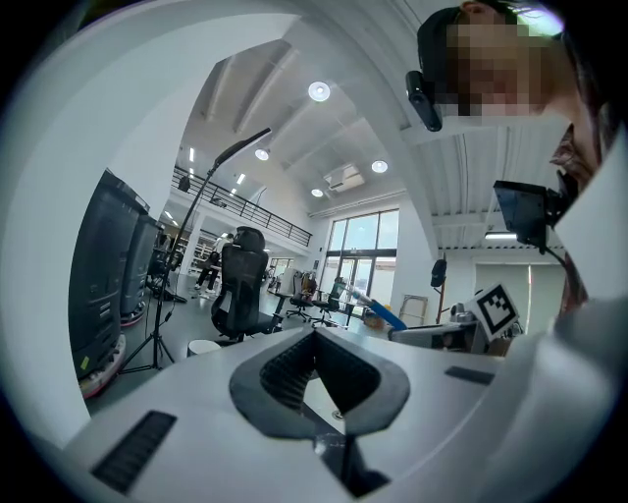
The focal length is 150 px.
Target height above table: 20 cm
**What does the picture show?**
A fisheye view past dark gripper jaws shows a bright, high-ceilinged room with office chairs, large windows, a railed upper level, and a person with a blurred face at the upper right.

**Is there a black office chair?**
Yes, there is a black office chair on the left side of the room.

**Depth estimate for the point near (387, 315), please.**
0.7 ft

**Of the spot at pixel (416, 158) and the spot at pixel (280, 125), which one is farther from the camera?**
the spot at pixel (280, 125)

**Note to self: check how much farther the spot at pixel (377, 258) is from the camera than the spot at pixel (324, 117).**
5.8 ft

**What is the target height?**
20 cm

